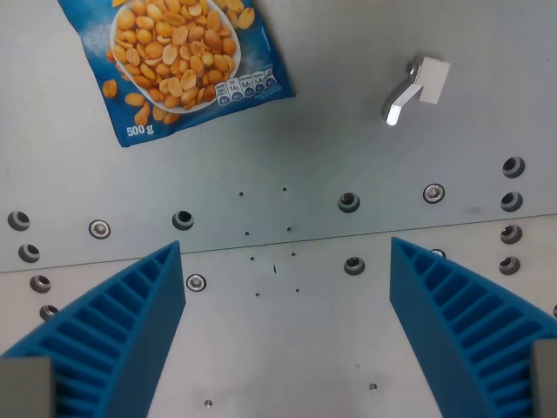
The Euclidean distance from pixel (148, 188) to the grey metal table seen at (365, 122) measures 0.229 metres.
In this image, the depth of pixel (272, 197) is roughly 0.549 metres.
Seen from the camera, pixel (408, 42) lies at a depth of 0.480 metres.
The small metal handle seen at (416, 87) is at a depth of 0.473 metres.
